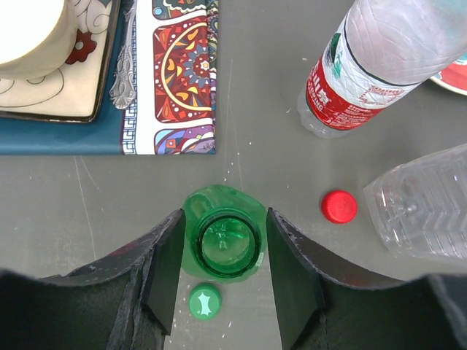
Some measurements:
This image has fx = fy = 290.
- If the red cap at pixel (340,206) must end up exactly halfway across the photo, which way does it travel, right or left?
- left
- From the camera's viewpoint, should the green cap at pixel (204,302) be moved left or right to close the sideways gap to the red cap at pixel (340,206)?
- right
- If the spoon at pixel (123,72) were pushed to the left in the image, would it end up nearer the photo's centre?
- no
- In a list sorted by decreasing x-coordinate, would an object exactly at the image centre come after or before the spoon at pixel (123,72)?
- before
